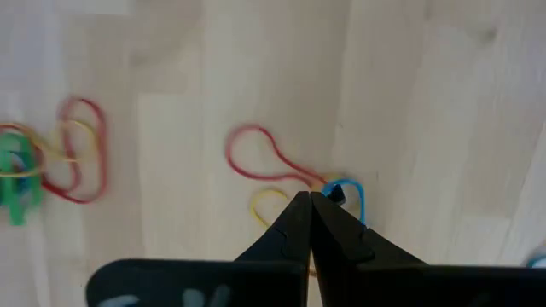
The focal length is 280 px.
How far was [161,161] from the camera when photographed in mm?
200

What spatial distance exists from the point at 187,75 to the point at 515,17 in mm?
213

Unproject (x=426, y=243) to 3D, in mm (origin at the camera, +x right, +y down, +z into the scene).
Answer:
(116, 67, 212)

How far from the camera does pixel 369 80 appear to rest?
184 mm

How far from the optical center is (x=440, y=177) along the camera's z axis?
0.199 m

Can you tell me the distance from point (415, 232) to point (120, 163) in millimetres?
227

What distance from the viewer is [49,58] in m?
0.184

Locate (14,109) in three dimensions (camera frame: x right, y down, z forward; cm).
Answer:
(-18.4, -3.3, 19.2)

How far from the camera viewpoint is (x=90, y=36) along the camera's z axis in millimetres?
180

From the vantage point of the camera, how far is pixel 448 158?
195 mm

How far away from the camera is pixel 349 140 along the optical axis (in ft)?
0.635

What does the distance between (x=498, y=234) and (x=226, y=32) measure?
248 millimetres

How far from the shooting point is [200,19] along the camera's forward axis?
6.94 inches

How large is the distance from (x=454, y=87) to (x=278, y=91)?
11.8cm

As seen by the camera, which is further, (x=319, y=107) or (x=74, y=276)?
(x=74, y=276)

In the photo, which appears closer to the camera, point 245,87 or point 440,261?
point 245,87

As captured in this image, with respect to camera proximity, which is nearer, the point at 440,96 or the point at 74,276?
the point at 440,96

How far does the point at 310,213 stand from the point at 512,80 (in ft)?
0.620

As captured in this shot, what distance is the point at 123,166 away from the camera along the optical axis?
0.201 metres

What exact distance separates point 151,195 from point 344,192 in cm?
14.3

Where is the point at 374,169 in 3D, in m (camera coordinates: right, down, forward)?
(0.071, 0.009, 0.198)
